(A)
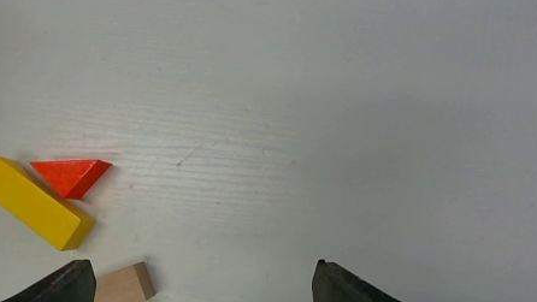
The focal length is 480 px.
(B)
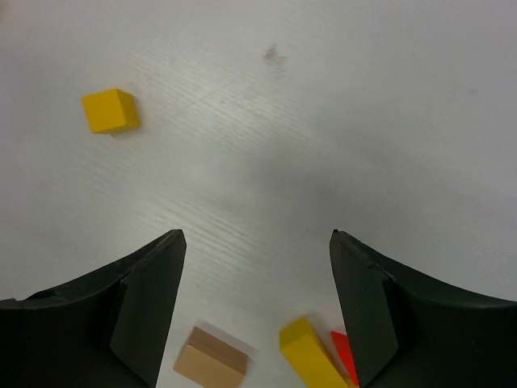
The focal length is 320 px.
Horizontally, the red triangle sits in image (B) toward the right.
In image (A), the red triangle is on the left.
